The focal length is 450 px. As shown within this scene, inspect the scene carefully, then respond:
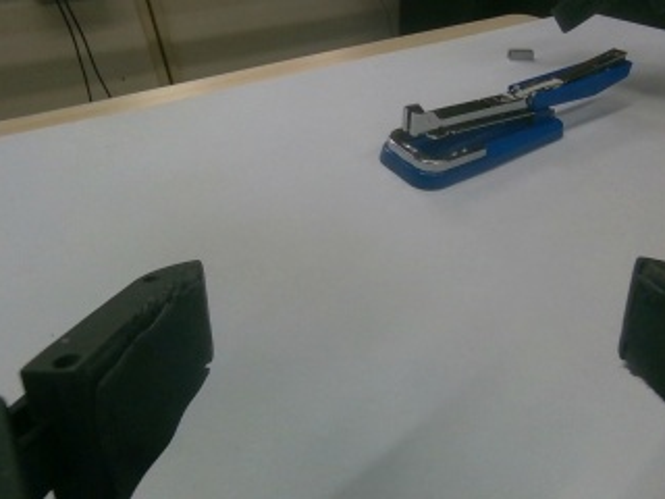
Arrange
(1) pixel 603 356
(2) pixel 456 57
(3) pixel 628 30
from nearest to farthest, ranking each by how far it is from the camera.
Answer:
(1) pixel 603 356 → (2) pixel 456 57 → (3) pixel 628 30

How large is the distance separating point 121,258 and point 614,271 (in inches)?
9.76

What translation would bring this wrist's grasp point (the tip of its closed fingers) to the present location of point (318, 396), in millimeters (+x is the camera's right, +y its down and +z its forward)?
(-24, 48, 59)

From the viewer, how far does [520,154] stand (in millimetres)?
296

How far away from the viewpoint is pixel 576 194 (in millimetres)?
262

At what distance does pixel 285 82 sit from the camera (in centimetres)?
41.4

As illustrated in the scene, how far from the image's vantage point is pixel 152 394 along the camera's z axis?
7.4 cm

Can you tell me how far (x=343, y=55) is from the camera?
0.538 metres

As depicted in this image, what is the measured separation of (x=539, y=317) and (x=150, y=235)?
202mm

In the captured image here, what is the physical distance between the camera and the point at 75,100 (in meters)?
1.272

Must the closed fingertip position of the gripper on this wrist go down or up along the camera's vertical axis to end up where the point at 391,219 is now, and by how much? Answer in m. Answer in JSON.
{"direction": "up", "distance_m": 0.024}

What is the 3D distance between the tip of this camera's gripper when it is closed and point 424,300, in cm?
9.7

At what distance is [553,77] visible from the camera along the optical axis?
31.6 cm

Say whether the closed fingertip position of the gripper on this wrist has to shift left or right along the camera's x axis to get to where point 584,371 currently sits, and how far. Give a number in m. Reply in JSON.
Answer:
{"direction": "right", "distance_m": 0.081}

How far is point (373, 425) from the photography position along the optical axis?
161 millimetres

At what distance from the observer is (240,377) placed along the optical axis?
18.1 cm

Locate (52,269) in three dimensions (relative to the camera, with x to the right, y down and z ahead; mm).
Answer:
(-139, 10, 236)

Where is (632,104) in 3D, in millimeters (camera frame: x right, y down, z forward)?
(250, -120, 354)

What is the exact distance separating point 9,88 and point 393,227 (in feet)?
4.293

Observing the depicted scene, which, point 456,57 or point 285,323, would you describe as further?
point 456,57

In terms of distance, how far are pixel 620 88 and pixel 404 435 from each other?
381 mm

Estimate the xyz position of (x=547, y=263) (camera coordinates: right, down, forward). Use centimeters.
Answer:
(10.8, 0.7, 21.8)

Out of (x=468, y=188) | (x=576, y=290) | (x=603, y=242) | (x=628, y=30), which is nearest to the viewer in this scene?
(x=576, y=290)

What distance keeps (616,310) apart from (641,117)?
0.745ft

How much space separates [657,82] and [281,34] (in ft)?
4.537

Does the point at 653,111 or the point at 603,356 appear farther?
the point at 653,111
